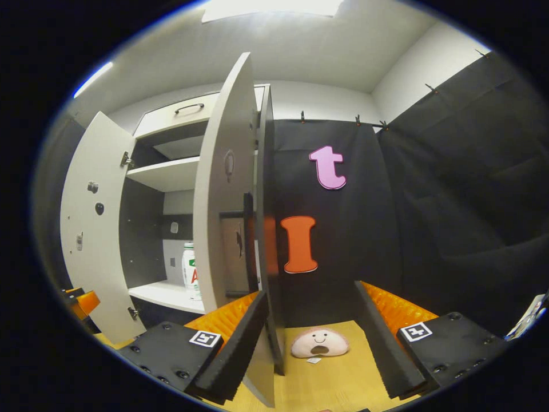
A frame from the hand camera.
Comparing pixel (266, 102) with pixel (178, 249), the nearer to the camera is pixel (266, 102).
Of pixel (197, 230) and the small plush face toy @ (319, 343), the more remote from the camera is the small plush face toy @ (319, 343).
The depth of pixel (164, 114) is 0.503 m.
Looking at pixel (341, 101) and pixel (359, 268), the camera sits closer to pixel (359, 268).
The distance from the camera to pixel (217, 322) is 0.089 m.
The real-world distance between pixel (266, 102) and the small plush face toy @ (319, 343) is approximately 0.902 m.
